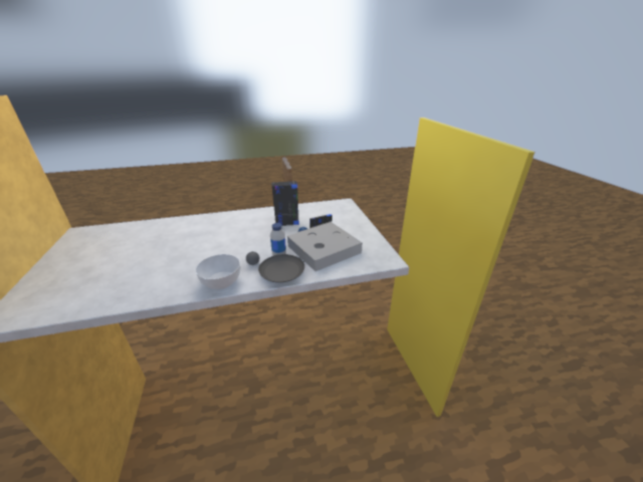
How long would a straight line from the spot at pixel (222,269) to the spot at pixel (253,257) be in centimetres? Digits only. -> 9.6
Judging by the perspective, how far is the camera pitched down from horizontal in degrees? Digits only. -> 31
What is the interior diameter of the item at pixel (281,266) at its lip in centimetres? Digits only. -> 13.3
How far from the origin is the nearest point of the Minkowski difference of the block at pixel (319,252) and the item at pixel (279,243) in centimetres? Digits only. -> 1.8
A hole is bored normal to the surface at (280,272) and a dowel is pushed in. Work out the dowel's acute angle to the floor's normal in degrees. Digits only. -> 0
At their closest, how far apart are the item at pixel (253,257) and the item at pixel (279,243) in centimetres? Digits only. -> 4.9
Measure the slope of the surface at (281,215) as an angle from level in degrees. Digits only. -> 90
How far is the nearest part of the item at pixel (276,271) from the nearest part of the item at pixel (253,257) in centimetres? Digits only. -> 1.1
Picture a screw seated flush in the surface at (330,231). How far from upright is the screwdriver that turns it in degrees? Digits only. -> 1
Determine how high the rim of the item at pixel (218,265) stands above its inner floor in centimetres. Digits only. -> 4.9
